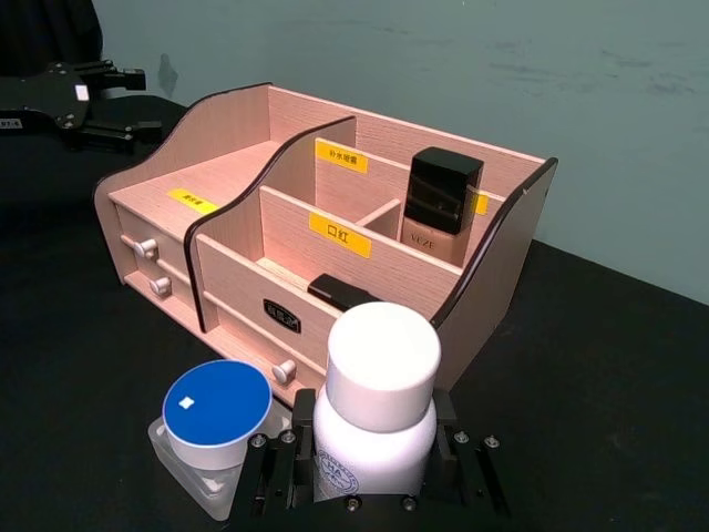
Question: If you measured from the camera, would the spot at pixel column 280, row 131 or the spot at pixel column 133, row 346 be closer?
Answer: the spot at pixel column 133, row 346

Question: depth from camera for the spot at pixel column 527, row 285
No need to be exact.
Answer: around 402 millimetres

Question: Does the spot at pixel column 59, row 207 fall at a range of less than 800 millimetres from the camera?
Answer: yes

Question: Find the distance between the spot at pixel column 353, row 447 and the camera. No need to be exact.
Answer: around 128 millimetres

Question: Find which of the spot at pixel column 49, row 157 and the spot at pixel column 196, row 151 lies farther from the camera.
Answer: the spot at pixel column 49, row 157

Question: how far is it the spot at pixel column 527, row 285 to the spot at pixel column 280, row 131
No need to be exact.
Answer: around 280 millimetres

